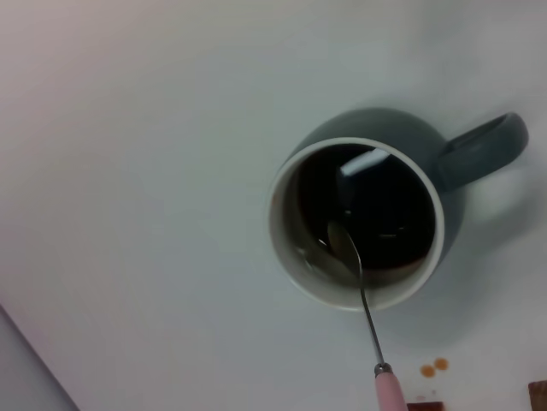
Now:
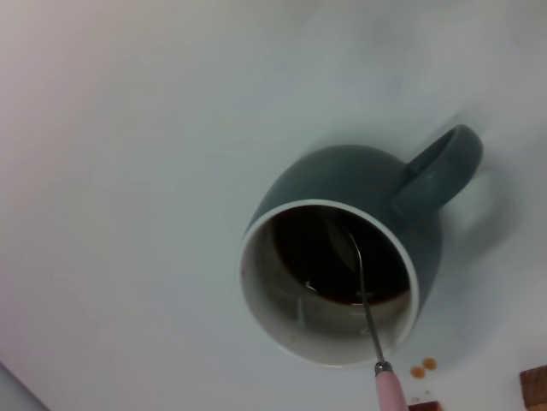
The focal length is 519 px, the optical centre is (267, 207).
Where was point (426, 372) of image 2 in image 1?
[437, 371]
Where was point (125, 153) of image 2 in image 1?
[175, 116]
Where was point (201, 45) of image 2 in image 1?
[272, 21]
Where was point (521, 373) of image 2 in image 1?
[531, 384]
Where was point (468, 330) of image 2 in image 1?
[486, 336]
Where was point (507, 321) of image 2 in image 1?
[526, 331]
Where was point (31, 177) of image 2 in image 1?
[75, 127]
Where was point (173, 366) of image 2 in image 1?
[183, 335]
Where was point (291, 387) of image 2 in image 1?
[299, 370]
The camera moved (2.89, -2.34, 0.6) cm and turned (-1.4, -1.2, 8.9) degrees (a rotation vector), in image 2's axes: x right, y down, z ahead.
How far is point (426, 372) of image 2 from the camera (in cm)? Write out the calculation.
Same point in image 1: (437, 371)
Lens distortion: small
Without the rotation = (437, 371) rotated by (1.4, 1.2, -8.9) degrees = (470, 329)
Parallax in x = 470 - 426 = 44 px
Pixels from centre = 470 - 267 = 203 px
Depth = (focal length × move right - pixels from centre × move ahead) / parallax = (519 × 2.89 - 203 × 0.6) / 44 = (1499.91 - 121.8) / 44 = 1378.11 / 44 = 31.3 cm
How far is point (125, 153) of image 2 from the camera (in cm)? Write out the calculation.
Same point in image 1: (175, 116)
Lens distortion: small
Without the rotation = (175, 116) rotated by (1.4, 1.2, -8.9) degrees = (172, 118)
Parallax in x = 172 - 125 = 47 px
Pixels from centre = 172 - 267 = -95 px
Depth = (focal length × move right - pixels from centre × move ahead) / parallax = (519 × 2.89 - (-95) × 0.6) / 47 = (1499.91 - (-57)) / 47 = 1556.91 / 47 = 33.1 cm
